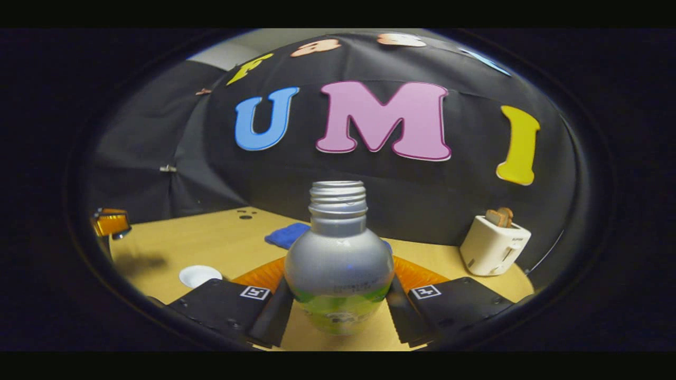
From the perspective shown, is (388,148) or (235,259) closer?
(235,259)

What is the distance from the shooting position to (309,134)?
42.7 cm

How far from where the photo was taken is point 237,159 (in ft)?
1.83

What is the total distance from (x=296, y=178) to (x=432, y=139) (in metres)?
0.44

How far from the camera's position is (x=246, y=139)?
0.48m

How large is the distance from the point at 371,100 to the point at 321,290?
46.4 cm

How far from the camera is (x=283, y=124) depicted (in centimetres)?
42.4

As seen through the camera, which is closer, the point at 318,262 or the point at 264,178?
the point at 318,262

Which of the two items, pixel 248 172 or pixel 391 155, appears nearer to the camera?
pixel 391 155

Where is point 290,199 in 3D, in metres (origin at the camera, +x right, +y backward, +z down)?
(-0.170, -0.556, -0.012)

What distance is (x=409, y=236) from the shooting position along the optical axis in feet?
1.54

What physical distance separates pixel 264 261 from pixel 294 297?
273 millimetres

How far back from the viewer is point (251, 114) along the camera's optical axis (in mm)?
434

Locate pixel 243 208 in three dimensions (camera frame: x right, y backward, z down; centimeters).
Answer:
(-45.7, -67.1, 3.2)

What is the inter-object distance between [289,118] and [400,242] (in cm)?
57.6

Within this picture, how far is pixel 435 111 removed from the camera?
0.29 metres

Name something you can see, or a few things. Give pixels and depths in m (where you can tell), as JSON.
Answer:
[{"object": "white toaster", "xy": [494, 245]}, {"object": "water bottle", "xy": [338, 264]}, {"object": "blue cloth", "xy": [288, 234], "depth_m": 0.431}]

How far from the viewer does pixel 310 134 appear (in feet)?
1.40
